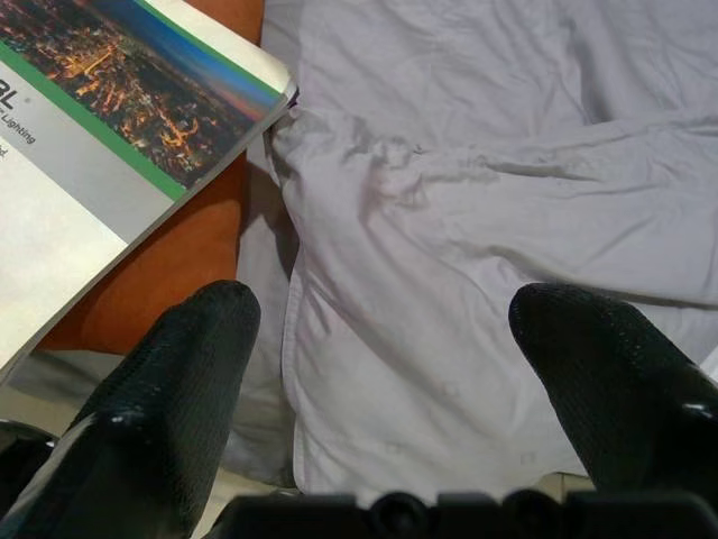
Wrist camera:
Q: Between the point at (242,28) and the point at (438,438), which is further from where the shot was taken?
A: The point at (242,28)
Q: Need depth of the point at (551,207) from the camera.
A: 31.4cm
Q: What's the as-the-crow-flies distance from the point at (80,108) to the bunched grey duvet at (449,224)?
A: 23.1cm
